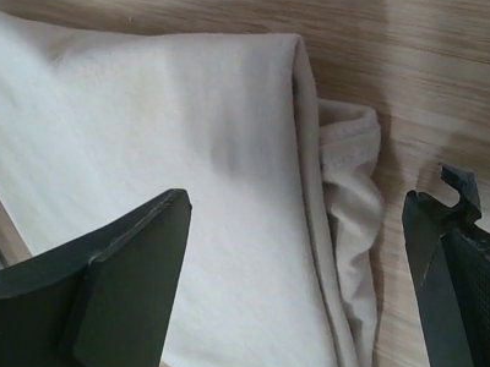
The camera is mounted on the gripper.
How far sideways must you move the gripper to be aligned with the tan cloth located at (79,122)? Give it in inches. left: 3.6 inches
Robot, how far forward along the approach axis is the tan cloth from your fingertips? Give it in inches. 2.1 inches
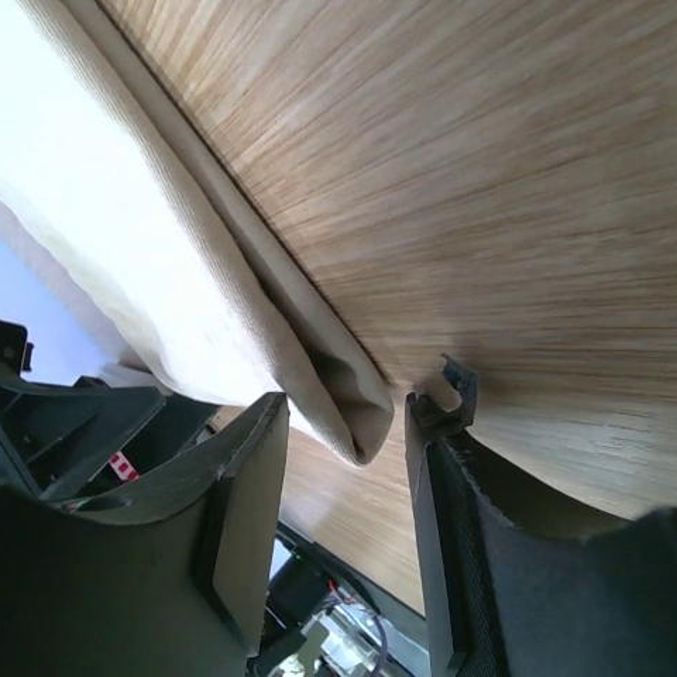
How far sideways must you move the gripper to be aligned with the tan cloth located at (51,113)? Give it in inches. left: 3.3 inches
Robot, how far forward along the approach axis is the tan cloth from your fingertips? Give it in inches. 2.5 inches
